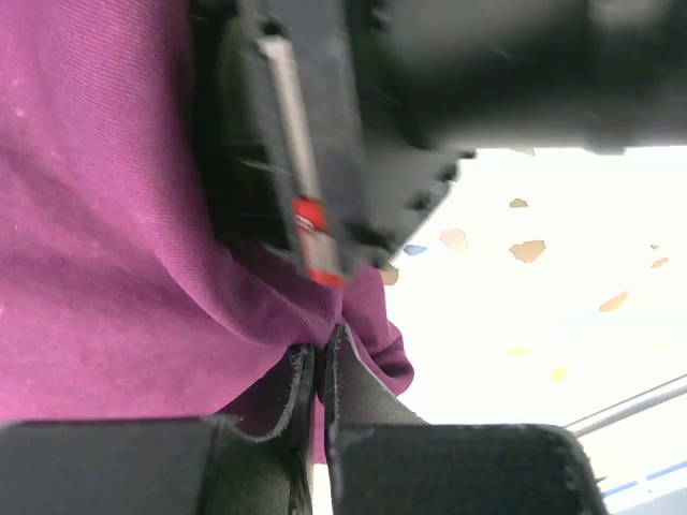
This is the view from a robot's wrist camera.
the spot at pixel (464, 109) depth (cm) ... 7
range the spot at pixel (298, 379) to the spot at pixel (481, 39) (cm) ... 8
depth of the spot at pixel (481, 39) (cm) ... 6
